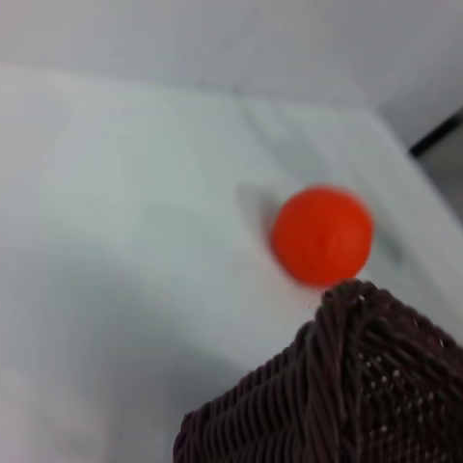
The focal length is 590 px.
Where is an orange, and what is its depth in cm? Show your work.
Location: (322, 236)
Edge pixels: (300, 281), (345, 191)
Apparent size = sqrt((345 - 300)**2 + (281 - 191)**2) = 101 px
Physical size ~ 8.0 cm
Distance = focal length * physical size / apparent size = 590 * 8.0 / 101 = 46.7 cm
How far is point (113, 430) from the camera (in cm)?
29.6
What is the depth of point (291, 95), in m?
0.68
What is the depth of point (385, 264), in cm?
59.4
